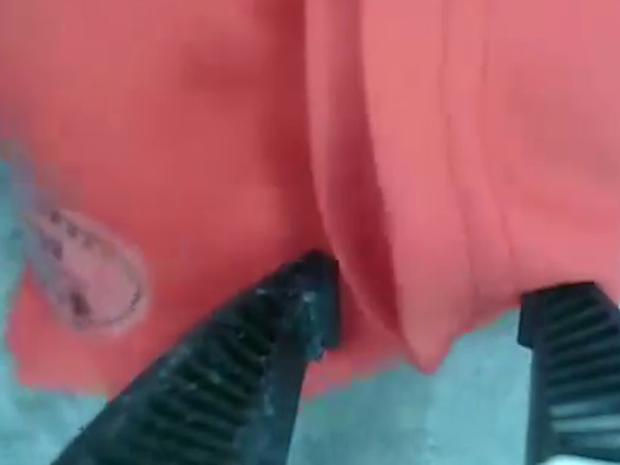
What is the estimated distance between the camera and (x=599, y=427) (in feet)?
0.28

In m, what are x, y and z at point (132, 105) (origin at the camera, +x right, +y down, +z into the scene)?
(-0.028, -0.021, 0.113)

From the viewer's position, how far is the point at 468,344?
15.5 cm

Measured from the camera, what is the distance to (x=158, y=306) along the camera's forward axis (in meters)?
0.13

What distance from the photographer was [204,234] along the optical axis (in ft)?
0.41

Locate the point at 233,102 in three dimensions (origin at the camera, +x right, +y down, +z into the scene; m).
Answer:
(-0.013, -0.022, 0.117)

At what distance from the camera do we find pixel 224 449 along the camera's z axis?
90 millimetres

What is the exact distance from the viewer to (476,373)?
158 millimetres

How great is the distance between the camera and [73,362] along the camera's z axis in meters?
0.13

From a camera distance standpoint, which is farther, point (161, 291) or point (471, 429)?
point (471, 429)

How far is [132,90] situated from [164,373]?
4.5 cm

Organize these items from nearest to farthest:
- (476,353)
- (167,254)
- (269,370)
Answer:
(269,370), (167,254), (476,353)

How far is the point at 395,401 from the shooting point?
0.15m

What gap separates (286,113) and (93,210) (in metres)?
0.04

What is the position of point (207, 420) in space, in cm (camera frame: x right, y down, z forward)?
(-1.3, 2.4, 9.4)

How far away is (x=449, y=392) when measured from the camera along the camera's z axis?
158mm

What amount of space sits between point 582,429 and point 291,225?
6.3cm

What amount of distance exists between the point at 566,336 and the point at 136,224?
0.07 metres

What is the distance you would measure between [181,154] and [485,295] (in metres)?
0.06

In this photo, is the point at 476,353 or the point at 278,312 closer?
the point at 278,312

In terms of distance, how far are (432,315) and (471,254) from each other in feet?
0.04

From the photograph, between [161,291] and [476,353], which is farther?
[476,353]

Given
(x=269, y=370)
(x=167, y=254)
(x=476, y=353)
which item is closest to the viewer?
(x=269, y=370)
